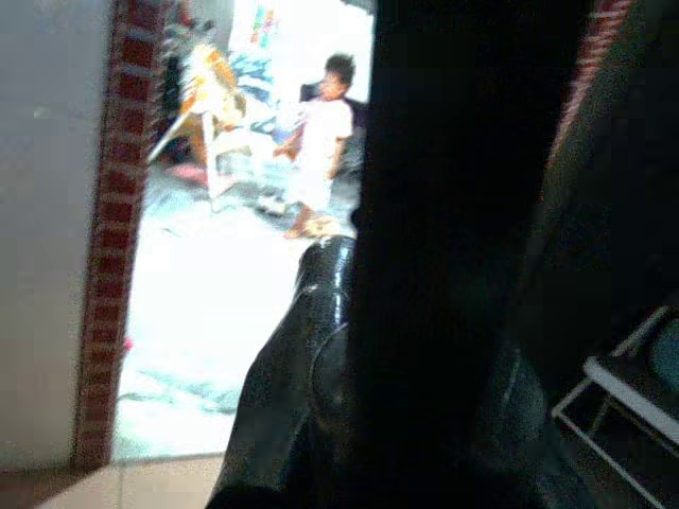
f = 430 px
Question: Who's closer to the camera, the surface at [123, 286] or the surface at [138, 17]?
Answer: surface at [138, 17]

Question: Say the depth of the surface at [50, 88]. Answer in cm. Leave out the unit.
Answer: 60.4

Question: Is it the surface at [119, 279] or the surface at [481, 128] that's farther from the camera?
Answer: surface at [119, 279]

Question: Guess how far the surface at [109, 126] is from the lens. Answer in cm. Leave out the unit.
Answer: 65.2

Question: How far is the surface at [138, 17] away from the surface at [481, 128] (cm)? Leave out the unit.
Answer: 69.5

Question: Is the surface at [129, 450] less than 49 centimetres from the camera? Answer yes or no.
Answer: No.

